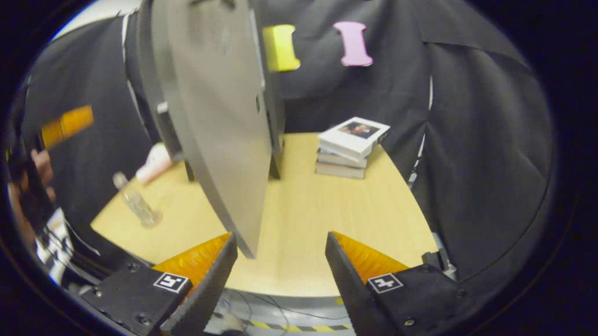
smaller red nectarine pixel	Not in view
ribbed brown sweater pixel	Not visible
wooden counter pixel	x=307, y=213
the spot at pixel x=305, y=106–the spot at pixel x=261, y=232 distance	71.9 cm
